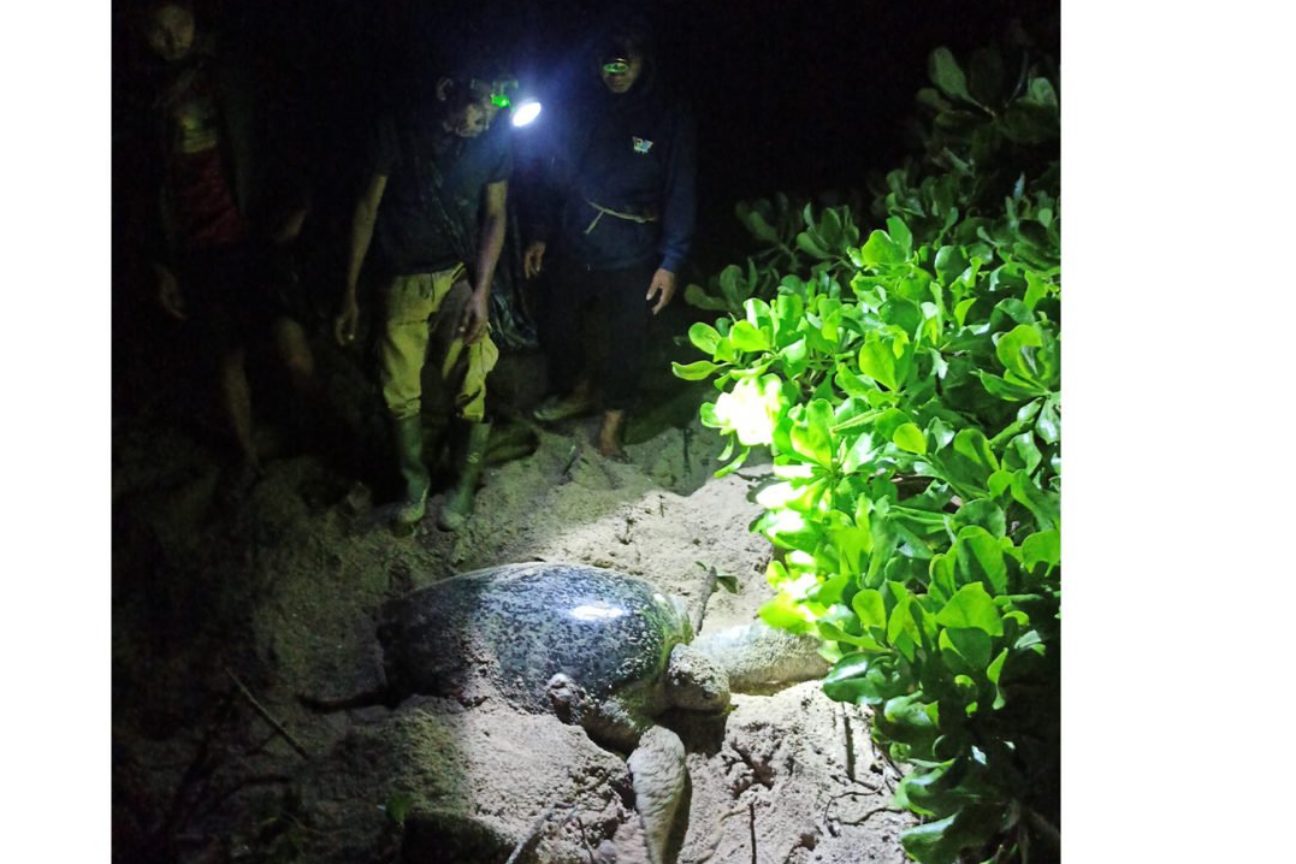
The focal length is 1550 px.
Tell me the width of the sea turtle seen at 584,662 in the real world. 0.92 metres
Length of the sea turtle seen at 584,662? 1.37 metres
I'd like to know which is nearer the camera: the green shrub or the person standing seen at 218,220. the green shrub
